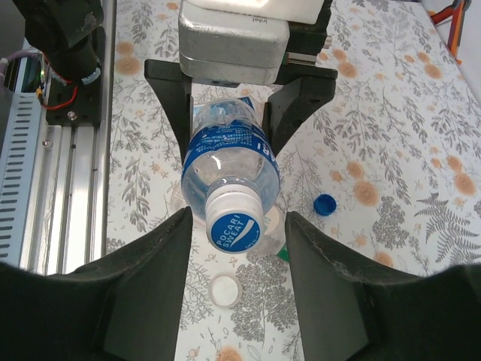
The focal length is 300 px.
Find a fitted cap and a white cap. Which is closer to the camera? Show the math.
Fitted cap: at (234, 229), depth ≈ 14.3 cm
White cap: at (225, 289), depth ≈ 36.6 cm
Comparison: 14.3 < 36.6
Closer to the camera: fitted cap
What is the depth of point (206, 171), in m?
0.17
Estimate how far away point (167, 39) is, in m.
0.53
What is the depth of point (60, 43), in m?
0.36
